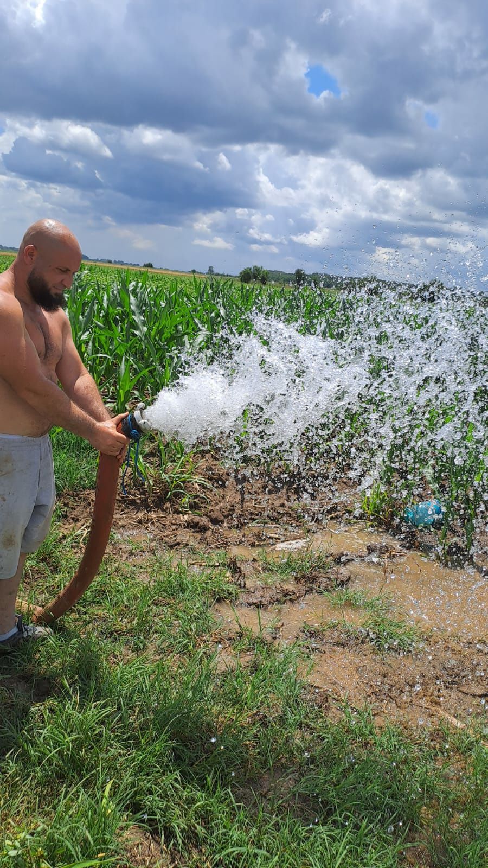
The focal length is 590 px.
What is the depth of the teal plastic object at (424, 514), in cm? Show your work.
Endpoints: (405, 520), (442, 507)
Physical size ≈ 26.1 cm
Size in pixels = sqrt((442 - 405)^2 + (520 - 507)^2) = 39 px
Depth = focal length * physical size / size in pixels = 590 * 26.1 / 39 = 394.8 cm
